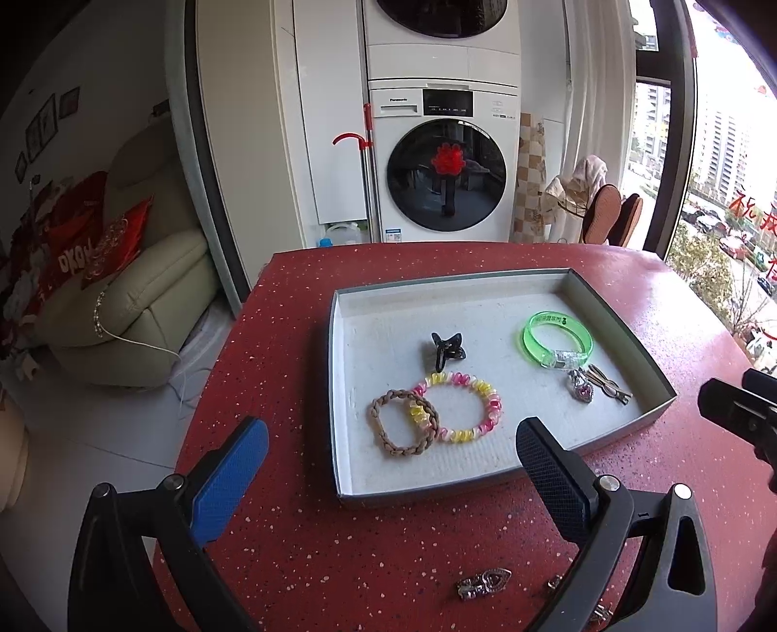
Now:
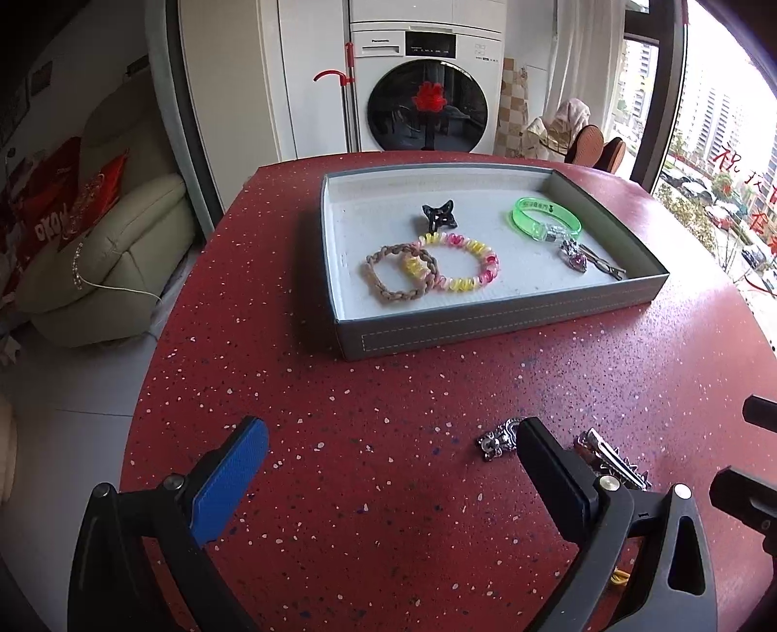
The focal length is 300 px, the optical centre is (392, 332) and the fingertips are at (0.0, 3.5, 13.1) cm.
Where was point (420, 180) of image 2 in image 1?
[433, 294]
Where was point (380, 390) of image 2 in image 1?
[378, 538]
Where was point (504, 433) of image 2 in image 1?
[480, 581]
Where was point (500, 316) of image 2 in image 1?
[494, 473]
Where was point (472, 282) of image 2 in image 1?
[473, 433]
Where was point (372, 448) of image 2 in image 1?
[368, 585]
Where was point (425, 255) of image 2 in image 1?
[428, 408]
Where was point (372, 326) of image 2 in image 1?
[371, 498]
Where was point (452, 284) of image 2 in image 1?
[453, 436]
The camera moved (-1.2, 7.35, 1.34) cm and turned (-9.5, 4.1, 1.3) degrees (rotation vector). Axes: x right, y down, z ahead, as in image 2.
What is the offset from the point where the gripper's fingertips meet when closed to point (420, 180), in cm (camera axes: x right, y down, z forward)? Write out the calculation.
Same point in image 1: (433, 294)
Lens distortion: too large to triangulate
Depth by eye ≈ 30.1 cm
Right of the camera ≈ 3.2 cm
Down from the camera ≈ -16.8 cm
Offset = (right, down, depth) − fingertips = (3.2, -16.8, 30.1) − (0.0, 3.5, 13.1) = (3.2, -20.3, 17.0) cm
Between the fingers? no
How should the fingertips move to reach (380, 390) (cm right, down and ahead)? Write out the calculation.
Same point in image 1: (378, 538)
Lens distortion: too large to triangulate
Depth by eye ≈ 16.8 cm
Right of the camera = (x − centre x) × depth ÷ focal length = (380 − 392) × 16.8 ÷ 300 = -0.7 cm
Down from the camera = (y − centre y) × depth ÷ focal length = (390 − 332) × 16.8 ÷ 300 = 3.2 cm
Offset = (right, down, depth) − fingertips = (-0.7, 3.2, 16.8) − (0.0, 3.5, 13.1) = (-0.7, -0.3, 3.7) cm
Between the fingers? no
